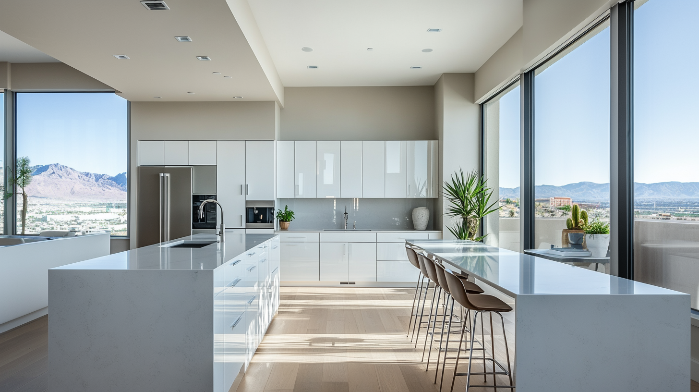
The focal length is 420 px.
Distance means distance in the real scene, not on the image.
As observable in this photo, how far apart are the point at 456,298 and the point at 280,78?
4840mm

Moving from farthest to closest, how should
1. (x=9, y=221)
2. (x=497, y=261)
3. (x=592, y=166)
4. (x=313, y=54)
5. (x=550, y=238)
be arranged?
(x=9, y=221) > (x=313, y=54) > (x=550, y=238) > (x=592, y=166) > (x=497, y=261)

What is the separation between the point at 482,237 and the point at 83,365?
182 inches

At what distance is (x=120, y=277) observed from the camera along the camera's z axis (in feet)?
7.38

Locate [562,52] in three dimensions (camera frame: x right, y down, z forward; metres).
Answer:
(2.02, -1.35, 3.94)

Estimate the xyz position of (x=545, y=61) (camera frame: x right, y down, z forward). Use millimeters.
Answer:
(2004, -1379, 4270)

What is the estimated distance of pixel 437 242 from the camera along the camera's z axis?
170 inches

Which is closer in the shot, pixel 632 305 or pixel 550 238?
pixel 632 305

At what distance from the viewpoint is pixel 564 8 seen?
349 centimetres

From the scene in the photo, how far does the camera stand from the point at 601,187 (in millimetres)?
3402

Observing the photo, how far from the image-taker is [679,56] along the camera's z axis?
8.63 feet

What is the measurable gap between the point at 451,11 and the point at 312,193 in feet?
11.0

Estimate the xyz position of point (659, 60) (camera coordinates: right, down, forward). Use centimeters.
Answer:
(206, -90, 277)

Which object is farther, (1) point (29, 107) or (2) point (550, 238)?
(1) point (29, 107)

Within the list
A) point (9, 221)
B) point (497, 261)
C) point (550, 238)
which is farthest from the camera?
point (9, 221)

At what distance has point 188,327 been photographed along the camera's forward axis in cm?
225

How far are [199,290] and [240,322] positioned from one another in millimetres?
642

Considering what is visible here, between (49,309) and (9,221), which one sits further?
(9,221)

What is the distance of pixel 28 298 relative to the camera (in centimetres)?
407

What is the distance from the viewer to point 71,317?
2.22 meters

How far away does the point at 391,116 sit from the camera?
684 cm

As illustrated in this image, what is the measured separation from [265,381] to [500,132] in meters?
4.28

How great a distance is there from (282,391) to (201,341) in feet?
2.61
